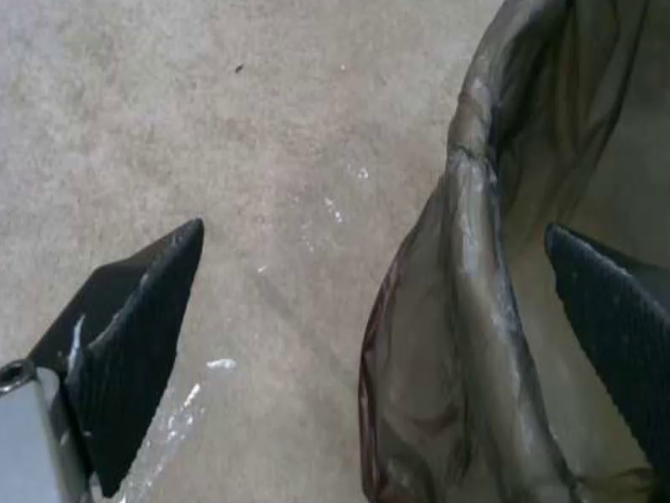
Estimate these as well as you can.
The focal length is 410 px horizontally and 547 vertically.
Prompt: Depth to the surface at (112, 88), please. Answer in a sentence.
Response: I'd say 408 mm.

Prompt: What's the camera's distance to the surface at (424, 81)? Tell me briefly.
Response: Close to 466 mm.

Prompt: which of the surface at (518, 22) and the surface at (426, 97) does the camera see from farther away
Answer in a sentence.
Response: The surface at (426, 97) is more distant.

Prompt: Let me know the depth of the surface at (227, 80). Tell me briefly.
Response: Roughly 430 mm.

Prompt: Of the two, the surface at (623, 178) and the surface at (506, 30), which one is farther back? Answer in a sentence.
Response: It would be the surface at (623, 178).

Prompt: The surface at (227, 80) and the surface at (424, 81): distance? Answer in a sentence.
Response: It comes to 217 mm.

